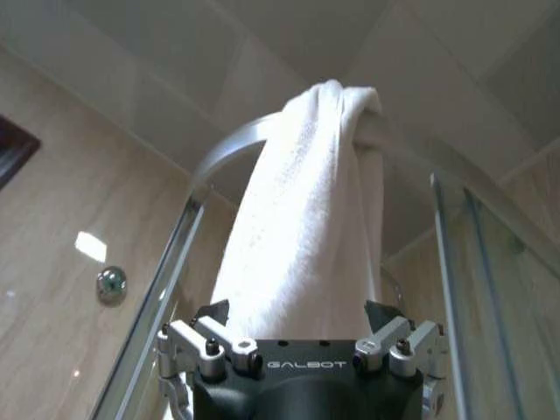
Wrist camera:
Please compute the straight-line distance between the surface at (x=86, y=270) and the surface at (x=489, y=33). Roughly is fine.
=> Close to 130 centimeters.
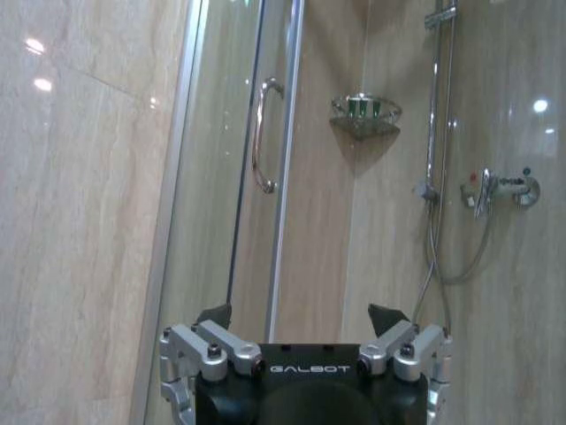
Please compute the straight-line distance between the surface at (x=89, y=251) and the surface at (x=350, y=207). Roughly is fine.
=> Close to 102 centimeters.
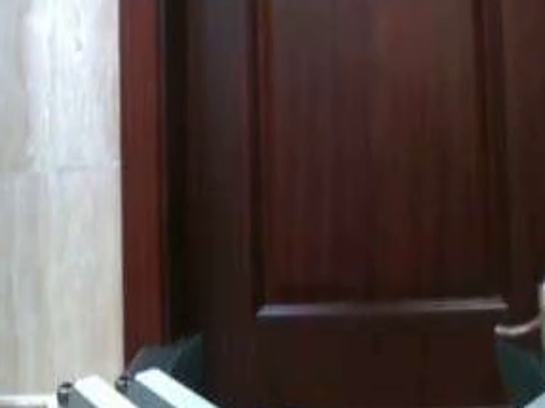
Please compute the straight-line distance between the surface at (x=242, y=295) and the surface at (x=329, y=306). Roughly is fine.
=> Close to 15 centimeters.
